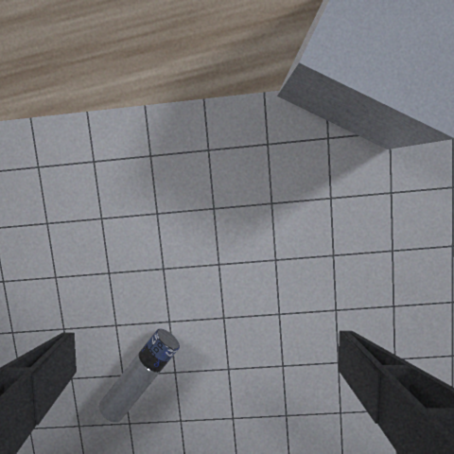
Measure the sideways offset of the block from the jaws. Answer in a sentence.
Answer:
The left-right offset of the block with respect to the end effector is 6 cm right.
does the gripper's pointing line pass within 3 cm of the battery
Reply YES or NO.
Answer:
NO
I need to line up with pixel x=48, y=231. How far sideways? Answer in a sentence.
Answer:
Centering the tool tip on pixel x=48, y=231 calls for a sideways translation of 8 cm left.
From the wrist cam's point of view, where is pixel x=138, y=61 relative to the gripper's aim, horizontally and vertically? Answer in a sentence.
Answer:
The end effector points straight at pixel x=138, y=61 after shifting 3 cm left and 12 cm up.
Measure how far pixel x=306, y=106 is from the gripper's fingertips. Tell me briefly.
Answer:
Distance from the fingertips to pixel x=306, y=106: 11 cm.
How far ahead of the fingertips, along the approach axis, is the battery? Answer in a sentence.
Answer:
Looking down the gripper's axis, the fingertips are behind the battery by 4 cm.
Ignoring left-right and up-down, how far ahead of the fingers along the tool axis is pixel x=48, y=231? Answer in a sentence.
Answer:
The gripper's remaining advance to be level with pixel x=48, y=231 is 5 cm.
